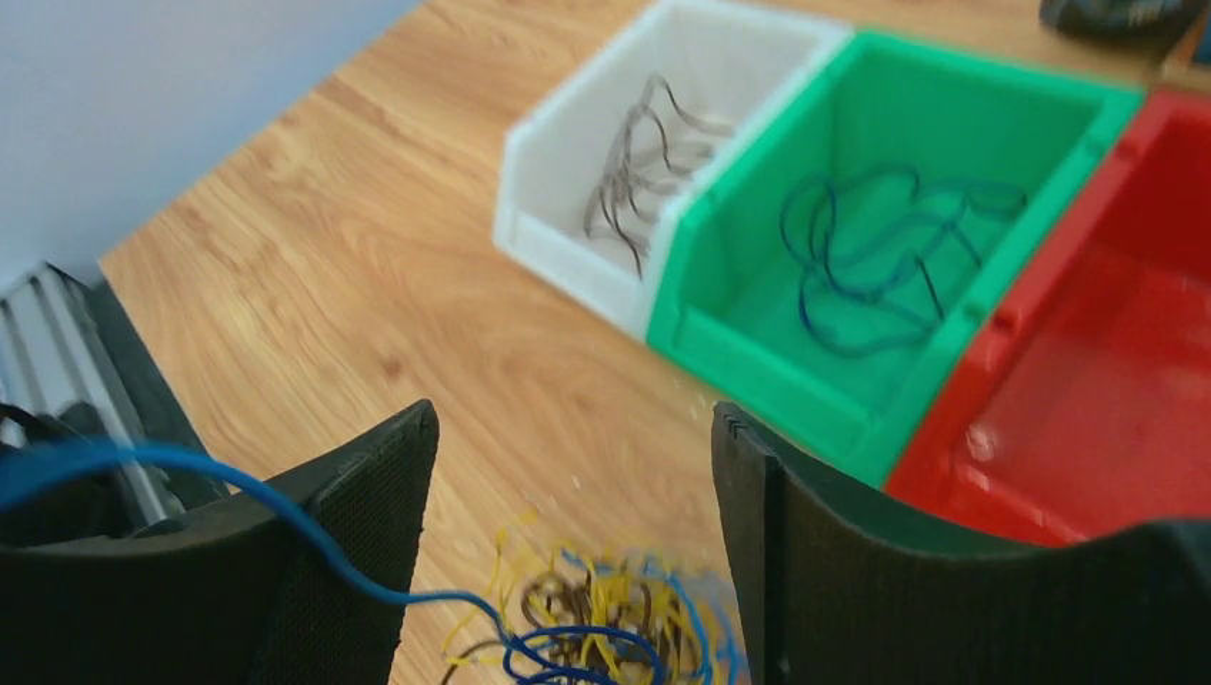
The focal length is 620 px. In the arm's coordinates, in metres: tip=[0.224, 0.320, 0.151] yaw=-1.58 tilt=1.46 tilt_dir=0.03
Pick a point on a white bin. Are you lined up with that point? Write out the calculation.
White bin: at (733, 53)
Spot straight below the gripper: (676, 564)
Gap right in the picture ≈ 0.060 m
Gap up in the picture ≈ 0.268 m
Picture right, in the arm's axes = (cos(yaw), sin(yaw)) = (cos(-1.58), sin(-1.58)) = (-0.009, -1.000)
Picture up, in the arm's axes = (-sin(yaw), cos(yaw)) = (1.000, -0.009)
Move = gap right * picture right + gap up * picture up = 0.060 * (-0.009, -1.000) + 0.268 * (1.000, -0.009) = (0.267, -0.062) m
Goal = tip + move = (0.224, 0.320) + (0.267, -0.062) = (0.491, 0.258) m
Distance to move = sqrt(0.267^2 + (-0.062)^2) = 0.274 m
Lined up (within 0.02 m)? 0.274 >= 0.02, so no
